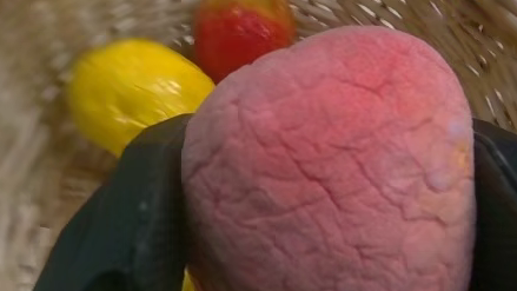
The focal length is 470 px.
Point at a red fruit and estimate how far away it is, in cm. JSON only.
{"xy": [239, 26], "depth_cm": 20.7}
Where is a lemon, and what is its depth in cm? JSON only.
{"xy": [130, 85], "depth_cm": 18.6}
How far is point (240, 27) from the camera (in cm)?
20.7
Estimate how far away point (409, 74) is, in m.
0.07
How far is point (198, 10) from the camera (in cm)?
21.8
